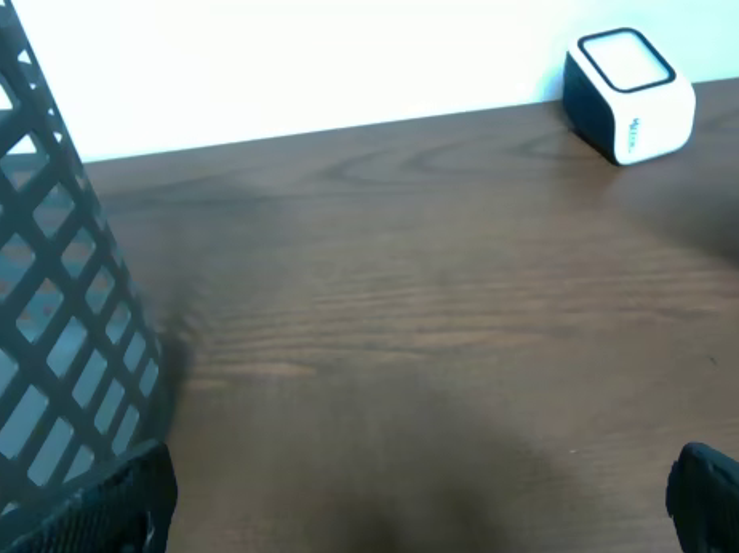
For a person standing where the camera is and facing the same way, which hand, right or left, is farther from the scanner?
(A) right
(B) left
(B) left

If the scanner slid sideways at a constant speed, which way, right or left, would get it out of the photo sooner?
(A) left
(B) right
(B) right

